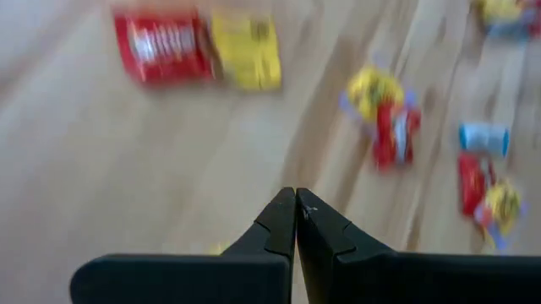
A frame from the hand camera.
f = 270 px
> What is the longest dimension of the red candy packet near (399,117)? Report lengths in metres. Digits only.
0.068
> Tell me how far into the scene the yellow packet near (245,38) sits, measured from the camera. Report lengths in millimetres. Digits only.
277
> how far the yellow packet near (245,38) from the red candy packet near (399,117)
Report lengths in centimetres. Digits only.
19.1
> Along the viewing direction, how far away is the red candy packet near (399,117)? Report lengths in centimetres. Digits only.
31.0
